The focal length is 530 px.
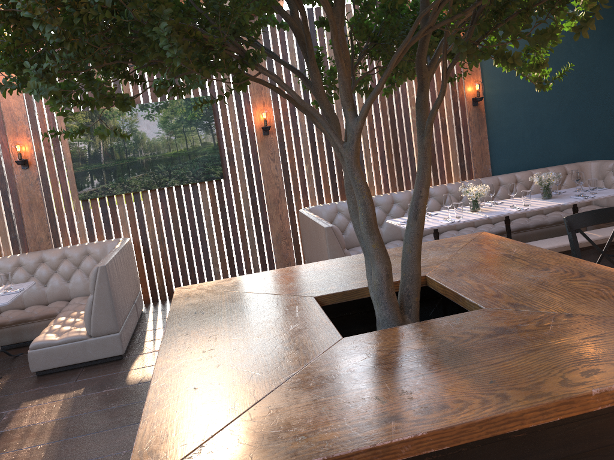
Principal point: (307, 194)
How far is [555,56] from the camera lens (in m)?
7.09

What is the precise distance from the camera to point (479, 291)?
2.05 metres

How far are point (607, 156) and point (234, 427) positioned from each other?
752 centimetres

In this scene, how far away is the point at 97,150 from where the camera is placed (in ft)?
19.8

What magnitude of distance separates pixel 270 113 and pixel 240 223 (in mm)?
1371

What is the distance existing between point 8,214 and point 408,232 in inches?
214

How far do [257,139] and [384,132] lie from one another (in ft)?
5.27

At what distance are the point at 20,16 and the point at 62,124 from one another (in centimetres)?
476

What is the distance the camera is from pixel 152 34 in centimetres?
163

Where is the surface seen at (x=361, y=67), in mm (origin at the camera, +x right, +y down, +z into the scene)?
(287, -672, 2808)

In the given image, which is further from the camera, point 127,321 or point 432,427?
point 127,321

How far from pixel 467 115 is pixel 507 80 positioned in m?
0.75

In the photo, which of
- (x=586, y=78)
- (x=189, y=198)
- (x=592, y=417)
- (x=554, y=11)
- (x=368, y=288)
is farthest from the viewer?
(x=586, y=78)

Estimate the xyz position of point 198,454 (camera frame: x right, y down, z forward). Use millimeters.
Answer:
(-246, 593, 1206)

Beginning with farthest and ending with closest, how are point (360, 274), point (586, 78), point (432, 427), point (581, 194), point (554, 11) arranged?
point (586, 78) → point (581, 194) → point (360, 274) → point (554, 11) → point (432, 427)

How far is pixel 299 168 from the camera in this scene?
6534 millimetres

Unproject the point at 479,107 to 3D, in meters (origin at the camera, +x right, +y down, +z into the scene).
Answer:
(2.25, -1.13, 6.89)

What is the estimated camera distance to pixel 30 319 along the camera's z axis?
17.6 feet

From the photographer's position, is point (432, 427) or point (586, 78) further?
point (586, 78)

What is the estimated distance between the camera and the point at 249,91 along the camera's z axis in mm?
6349

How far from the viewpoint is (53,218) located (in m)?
6.07

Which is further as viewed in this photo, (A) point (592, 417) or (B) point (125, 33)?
(B) point (125, 33)

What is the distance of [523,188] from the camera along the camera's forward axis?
6808 millimetres
